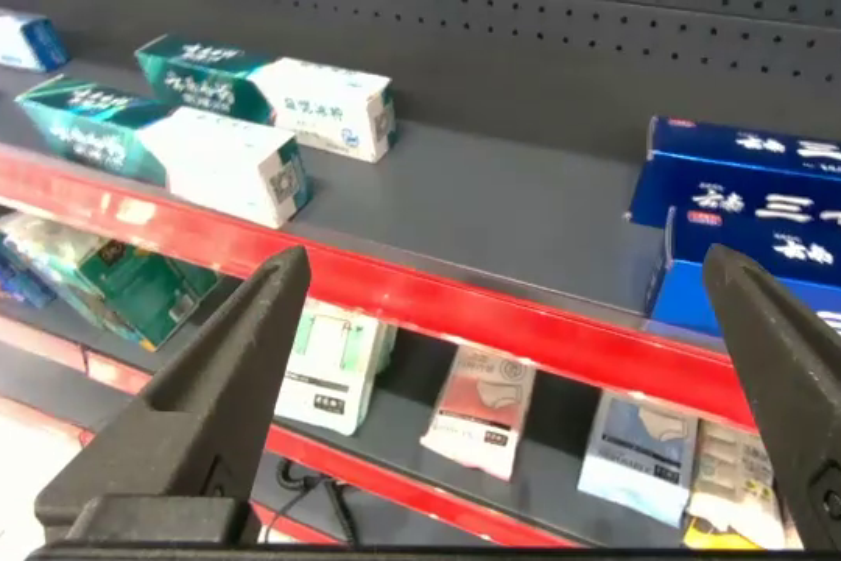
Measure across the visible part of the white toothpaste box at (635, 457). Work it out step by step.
Real size ≈ 11.4 cm
Edge pixels: (589, 443), (690, 474)
Size in pixels = √((690 − 589)² + (474 − 443)²) = 106 px
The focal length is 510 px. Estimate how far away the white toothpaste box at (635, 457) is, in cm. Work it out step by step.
Distance = focal length × real size ÷ size in pixels = 510 × 11.4 ÷ 106 = 54.8 cm
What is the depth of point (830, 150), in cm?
26.6
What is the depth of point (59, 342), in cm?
82.7
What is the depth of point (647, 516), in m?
0.575
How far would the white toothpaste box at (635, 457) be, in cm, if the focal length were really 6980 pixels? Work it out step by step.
Distance = focal length × real size ÷ size in pixels = 6980 × 11.4 ÷ 106 = 750.7 cm
